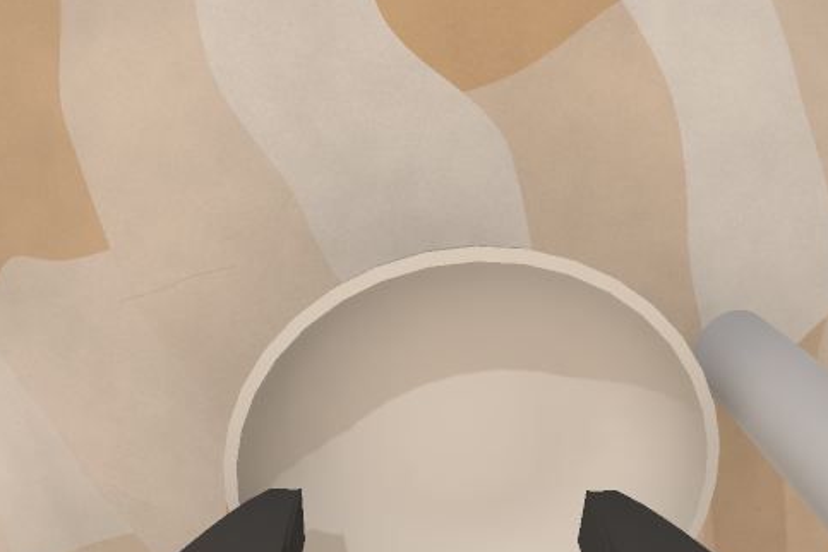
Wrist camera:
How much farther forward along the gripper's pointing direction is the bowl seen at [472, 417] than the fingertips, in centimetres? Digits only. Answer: 3
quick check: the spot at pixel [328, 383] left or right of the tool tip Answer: left
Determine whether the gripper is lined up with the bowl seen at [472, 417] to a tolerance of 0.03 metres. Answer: yes
